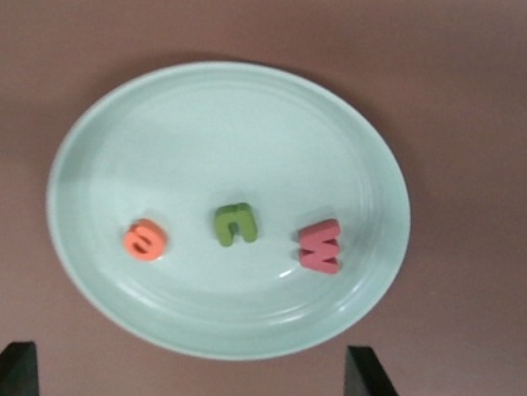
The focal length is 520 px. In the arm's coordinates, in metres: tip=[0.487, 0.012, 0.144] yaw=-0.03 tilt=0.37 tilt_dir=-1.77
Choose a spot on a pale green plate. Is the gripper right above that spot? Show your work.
Pale green plate: at (187, 141)
Spot straight below the gripper: (224, 155)
Offset right in the picture ≈ -0.021 m
Offset up in the picture ≈ 0.008 m
Picture right, in the arm's axes = (cos(yaw), sin(yaw)) = (cos(-0.03), sin(-0.03)) = (1.000, -0.030)
Picture up, in the arm's axes = (-sin(yaw), cos(yaw)) = (0.030, 1.000)
Move = offset right × picture right + offset up × picture up = -0.021 × (1.000, -0.030) + 0.008 × (0.030, 1.000) = (-0.021, 0.009) m
Goal = tip + move = (0.487, 0.012) + (-0.021, 0.009) = (0.466, 0.021) m
Length of the move = √((-0.021)² + 0.009²) = 0.023 m
Lined up (within 0.02 m)? 0.023 ≥ 0.02, so no
